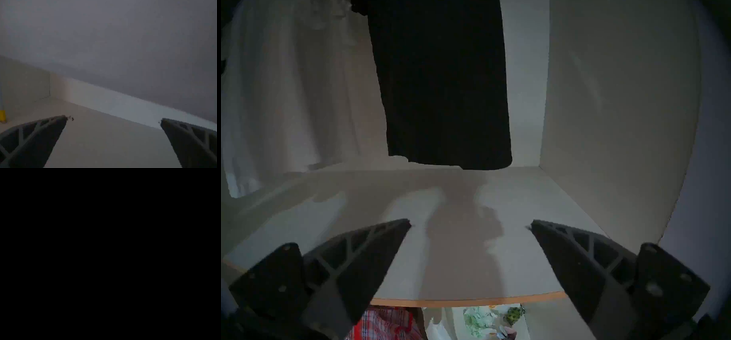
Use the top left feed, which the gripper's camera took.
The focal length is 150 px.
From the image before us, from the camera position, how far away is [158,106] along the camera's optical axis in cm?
52.3

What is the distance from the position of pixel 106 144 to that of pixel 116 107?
17.2cm

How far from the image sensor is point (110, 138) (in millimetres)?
483

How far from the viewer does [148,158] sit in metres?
0.411

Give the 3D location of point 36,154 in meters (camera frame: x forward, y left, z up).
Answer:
(0.081, 0.042, -0.040)

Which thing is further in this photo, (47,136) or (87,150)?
(87,150)

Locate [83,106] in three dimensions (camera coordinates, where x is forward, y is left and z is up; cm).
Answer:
(66.9, 11.5, -10.2)

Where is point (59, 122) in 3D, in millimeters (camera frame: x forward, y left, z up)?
(107, 35, -29)

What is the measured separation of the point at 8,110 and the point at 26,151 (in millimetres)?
552

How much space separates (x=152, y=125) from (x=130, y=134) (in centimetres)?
10.2

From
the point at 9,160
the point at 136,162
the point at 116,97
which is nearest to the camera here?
the point at 9,160

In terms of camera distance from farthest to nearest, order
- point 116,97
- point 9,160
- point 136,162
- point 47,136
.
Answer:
point 116,97, point 136,162, point 47,136, point 9,160

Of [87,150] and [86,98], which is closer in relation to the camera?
[87,150]

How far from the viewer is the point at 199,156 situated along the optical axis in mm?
70

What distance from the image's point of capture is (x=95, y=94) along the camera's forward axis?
2.044ft

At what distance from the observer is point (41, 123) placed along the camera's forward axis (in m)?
0.094

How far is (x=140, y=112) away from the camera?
56.0 centimetres

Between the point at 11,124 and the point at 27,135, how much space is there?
0.516 meters

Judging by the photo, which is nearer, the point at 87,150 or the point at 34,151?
the point at 34,151

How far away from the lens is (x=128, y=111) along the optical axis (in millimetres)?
581

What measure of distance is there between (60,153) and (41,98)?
0.336m

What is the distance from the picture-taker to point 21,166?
68 mm

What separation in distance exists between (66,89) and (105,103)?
20.4 centimetres
